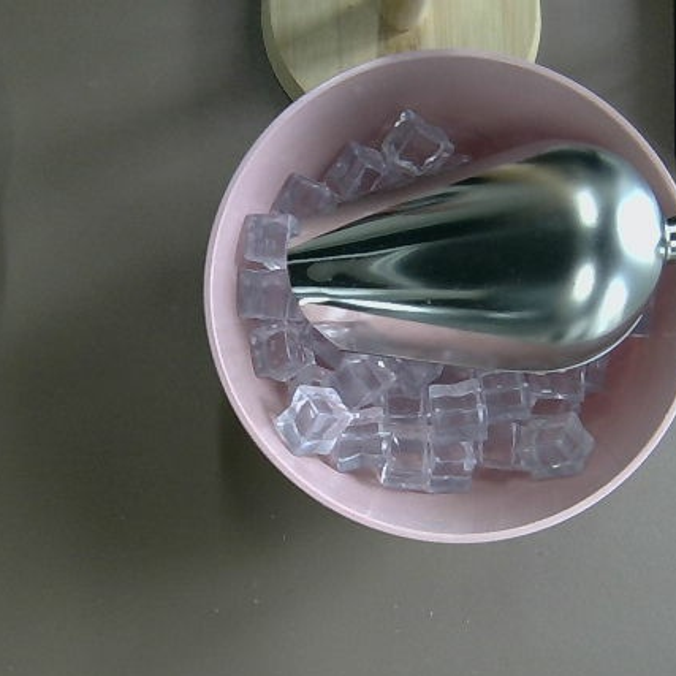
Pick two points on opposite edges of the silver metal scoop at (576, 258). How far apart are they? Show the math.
True size ≈ 8.0 cm
Edges: (539, 155), (609, 348)
Size in pixels = √((609 − 539)² + (348 − 155)²) = 205 px
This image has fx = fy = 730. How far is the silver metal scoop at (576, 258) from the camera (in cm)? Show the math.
Distance = focal length × true size ÷ size in pixels = 730 × 8.0 ÷ 205 = 28.5 cm
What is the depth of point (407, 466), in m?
0.33
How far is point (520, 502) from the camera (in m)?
0.30
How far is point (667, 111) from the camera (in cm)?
39.8
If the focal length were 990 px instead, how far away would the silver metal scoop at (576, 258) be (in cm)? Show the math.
Distance = focal length × true size ÷ size in pixels = 990 × 8.0 ÷ 205 = 38.6 cm
